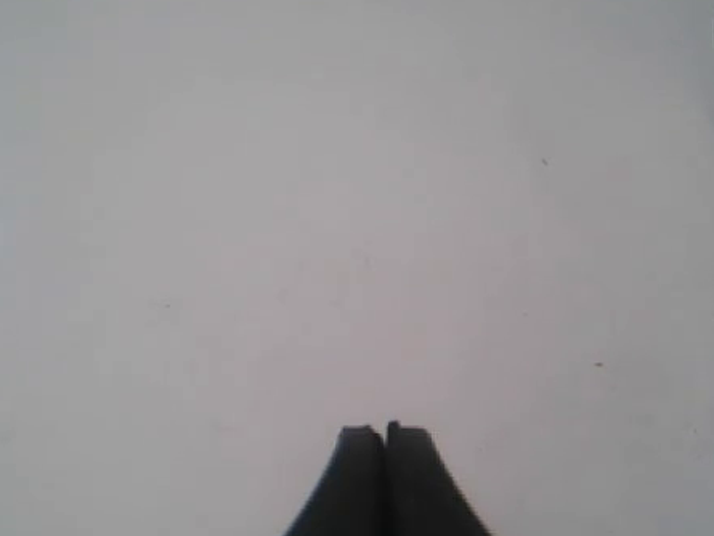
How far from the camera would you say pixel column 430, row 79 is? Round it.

It's about 0.47 metres away.

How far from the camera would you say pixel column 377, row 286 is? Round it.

It's about 0.34 metres away.

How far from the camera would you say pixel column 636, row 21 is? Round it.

It's about 0.53 metres away.

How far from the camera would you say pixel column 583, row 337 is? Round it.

It's about 0.32 metres away.

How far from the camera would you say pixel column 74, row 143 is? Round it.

It's about 0.42 metres away.

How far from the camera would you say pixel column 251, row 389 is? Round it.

It's about 0.30 metres away.

